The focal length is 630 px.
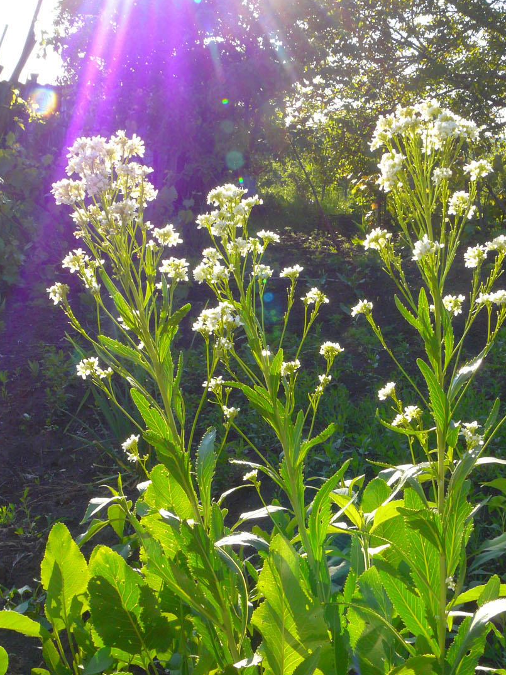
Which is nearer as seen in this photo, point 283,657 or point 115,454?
point 283,657

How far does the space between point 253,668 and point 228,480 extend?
1.57m

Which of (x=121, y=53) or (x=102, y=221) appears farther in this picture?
(x=121, y=53)

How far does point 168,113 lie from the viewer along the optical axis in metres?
6.60

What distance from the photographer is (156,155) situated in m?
6.70

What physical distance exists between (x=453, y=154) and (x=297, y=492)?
0.99m

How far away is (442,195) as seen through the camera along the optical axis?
5.04ft

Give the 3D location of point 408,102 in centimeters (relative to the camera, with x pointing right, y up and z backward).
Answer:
(225, 337, -903)

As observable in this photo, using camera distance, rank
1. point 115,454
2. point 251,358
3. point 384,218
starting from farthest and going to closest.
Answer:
point 384,218 > point 251,358 > point 115,454

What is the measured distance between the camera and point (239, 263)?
1.53 m

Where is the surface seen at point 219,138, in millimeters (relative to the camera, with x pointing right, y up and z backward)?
(-351, 2076, -6650)

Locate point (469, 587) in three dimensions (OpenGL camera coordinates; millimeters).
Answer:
(761, -876, -2148)

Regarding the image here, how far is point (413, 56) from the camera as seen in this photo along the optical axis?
9.20 meters

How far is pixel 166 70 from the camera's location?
6.85 metres

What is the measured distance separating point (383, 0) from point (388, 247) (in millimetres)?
9288

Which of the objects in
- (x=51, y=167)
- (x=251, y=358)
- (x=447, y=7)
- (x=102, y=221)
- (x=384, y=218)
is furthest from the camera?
(x=447, y=7)

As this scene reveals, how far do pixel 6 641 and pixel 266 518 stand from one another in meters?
1.06

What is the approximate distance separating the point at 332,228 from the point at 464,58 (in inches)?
131

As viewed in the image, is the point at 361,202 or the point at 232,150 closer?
the point at 232,150

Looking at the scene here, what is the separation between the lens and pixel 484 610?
116 cm

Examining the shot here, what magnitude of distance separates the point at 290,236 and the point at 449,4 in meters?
4.61

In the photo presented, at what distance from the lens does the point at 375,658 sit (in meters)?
1.23

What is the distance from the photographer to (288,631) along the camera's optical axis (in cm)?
117
